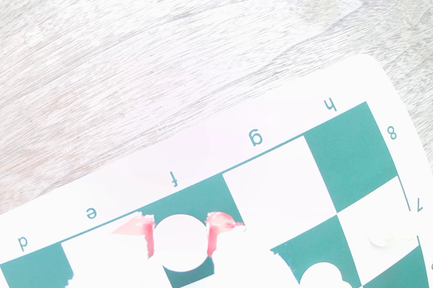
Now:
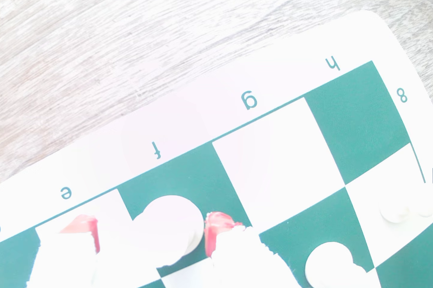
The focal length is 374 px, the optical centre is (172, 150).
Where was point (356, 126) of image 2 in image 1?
[348, 161]
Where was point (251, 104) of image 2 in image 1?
[257, 141]
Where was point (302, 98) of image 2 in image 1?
[302, 136]
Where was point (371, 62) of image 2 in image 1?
[365, 103]
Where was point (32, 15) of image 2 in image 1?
[60, 48]
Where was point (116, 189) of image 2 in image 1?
[138, 211]
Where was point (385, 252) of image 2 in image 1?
[372, 272]
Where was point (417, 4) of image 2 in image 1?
[412, 44]
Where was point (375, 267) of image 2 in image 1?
[362, 285]
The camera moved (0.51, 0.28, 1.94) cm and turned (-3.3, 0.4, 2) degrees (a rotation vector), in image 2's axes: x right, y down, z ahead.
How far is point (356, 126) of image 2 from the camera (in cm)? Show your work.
In image 1: (348, 161)
Lens distortion: too large to triangulate
Depth ≈ 12.5 cm
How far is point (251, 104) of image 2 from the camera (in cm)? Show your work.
In image 1: (257, 141)
Lens distortion: small
With the camera's turn undone = (257, 141) rotated by (3.3, -0.4, -2) degrees = (254, 117)
Disparity in y = 117 − 104 = 13 px
Pixels from centre = 117 − 150 = -33 px
Depth = (focal length × move down − pixels from centre × move ahead) / disparity = (374 × 0.28 − (-33) × 1.94) / 13 = (104.72 − (-64.02)) / 13 = 168.74 / 13 = 13.0 cm
